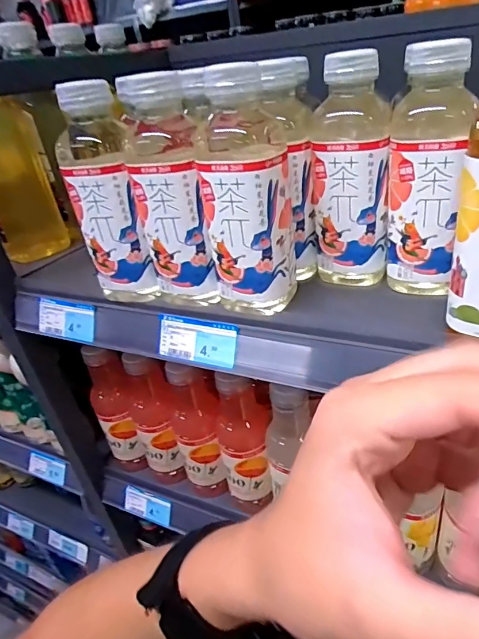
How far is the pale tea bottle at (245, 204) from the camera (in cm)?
35.2
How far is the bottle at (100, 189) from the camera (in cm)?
38.1
